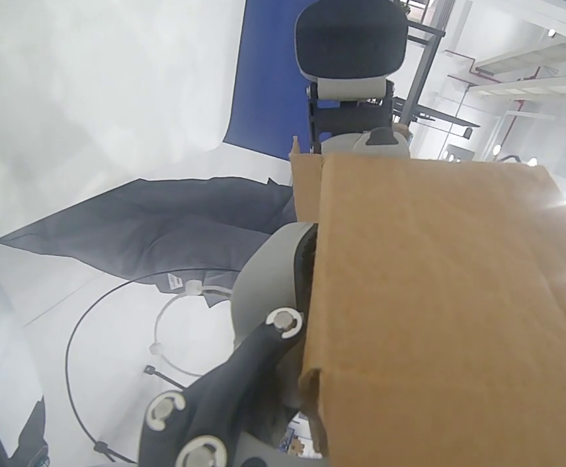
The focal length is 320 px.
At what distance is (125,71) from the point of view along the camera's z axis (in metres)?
0.300

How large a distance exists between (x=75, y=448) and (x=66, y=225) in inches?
50.72

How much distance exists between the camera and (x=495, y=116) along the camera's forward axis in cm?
669.5

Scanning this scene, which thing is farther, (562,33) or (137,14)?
(562,33)

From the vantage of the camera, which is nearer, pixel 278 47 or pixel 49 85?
pixel 49 85

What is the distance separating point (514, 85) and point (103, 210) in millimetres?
7824

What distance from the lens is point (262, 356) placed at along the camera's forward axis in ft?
0.264

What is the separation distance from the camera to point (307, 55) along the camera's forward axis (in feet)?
0.561

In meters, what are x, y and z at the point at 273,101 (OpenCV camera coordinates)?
(-0.016, -0.225, 0.559)

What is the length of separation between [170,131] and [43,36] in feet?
0.586

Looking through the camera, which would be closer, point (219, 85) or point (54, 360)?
point (219, 85)

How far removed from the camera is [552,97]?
5.669 meters

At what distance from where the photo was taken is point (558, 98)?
5.581 m

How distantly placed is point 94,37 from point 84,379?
5.337ft

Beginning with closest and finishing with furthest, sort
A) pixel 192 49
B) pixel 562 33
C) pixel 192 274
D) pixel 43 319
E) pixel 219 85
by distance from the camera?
pixel 192 49, pixel 219 85, pixel 192 274, pixel 43 319, pixel 562 33

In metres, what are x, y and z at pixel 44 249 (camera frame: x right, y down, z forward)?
(-0.587, 0.041, 0.829)

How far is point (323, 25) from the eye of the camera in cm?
16.4

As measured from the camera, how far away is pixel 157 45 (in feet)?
1.082

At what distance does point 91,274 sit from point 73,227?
24.54 inches

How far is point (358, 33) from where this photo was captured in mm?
164

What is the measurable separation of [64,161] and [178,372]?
253.9cm

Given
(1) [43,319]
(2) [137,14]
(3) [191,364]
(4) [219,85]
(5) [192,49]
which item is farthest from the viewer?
(3) [191,364]

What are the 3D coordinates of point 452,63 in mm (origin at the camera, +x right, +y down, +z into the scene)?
(3591, -3636, 6453)
